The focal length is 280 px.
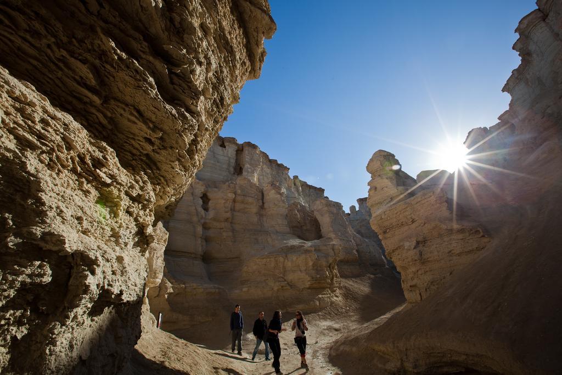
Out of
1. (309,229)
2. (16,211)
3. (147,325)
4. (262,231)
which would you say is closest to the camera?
(16,211)

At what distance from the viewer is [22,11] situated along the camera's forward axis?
3.51 meters

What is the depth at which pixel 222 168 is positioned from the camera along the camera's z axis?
29.3 metres

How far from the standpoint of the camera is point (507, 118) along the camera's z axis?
2527cm

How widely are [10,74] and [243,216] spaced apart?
19944 millimetres

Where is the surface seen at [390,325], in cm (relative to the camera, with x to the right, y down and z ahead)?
(341, 430, 877)

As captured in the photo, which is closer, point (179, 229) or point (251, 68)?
point (251, 68)

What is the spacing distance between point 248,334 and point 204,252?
786cm

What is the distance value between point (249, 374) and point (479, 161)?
17331mm

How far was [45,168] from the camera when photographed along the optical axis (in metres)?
3.17

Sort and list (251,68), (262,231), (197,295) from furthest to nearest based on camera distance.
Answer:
(262,231)
(197,295)
(251,68)

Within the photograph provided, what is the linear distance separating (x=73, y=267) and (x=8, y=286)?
0.65 metres

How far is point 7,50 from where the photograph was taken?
348 centimetres

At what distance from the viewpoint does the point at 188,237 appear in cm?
1920

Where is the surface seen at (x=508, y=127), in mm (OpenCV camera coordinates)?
(17464, -4635, 21641)

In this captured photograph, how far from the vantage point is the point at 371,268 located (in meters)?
28.9

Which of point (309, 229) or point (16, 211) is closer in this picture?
point (16, 211)

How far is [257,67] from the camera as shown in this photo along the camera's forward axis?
8898 mm

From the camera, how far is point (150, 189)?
545 centimetres

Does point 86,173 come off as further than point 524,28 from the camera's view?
No

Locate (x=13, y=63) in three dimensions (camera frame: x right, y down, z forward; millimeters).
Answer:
(-3380, -1563, 3568)

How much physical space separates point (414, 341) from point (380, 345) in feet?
5.08

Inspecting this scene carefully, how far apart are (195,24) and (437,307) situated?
8636 millimetres
